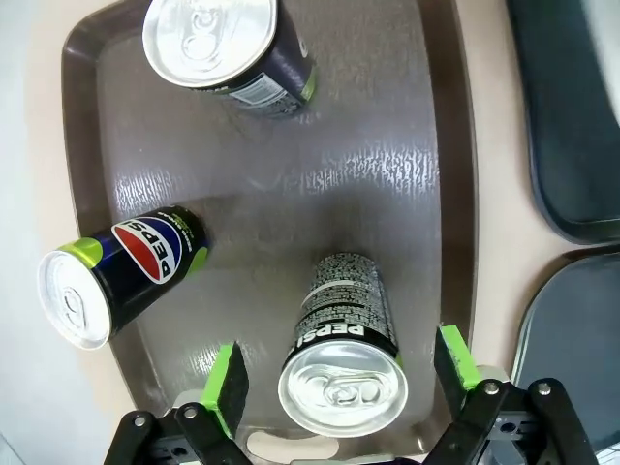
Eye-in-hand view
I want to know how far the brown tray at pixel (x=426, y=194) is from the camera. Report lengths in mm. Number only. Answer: 224
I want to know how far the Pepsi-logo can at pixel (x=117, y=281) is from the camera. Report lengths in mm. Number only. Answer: 144
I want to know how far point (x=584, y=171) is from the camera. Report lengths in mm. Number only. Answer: 205
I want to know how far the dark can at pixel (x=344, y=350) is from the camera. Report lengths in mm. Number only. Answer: 127
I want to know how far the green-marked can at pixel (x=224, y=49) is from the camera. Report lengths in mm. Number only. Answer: 101
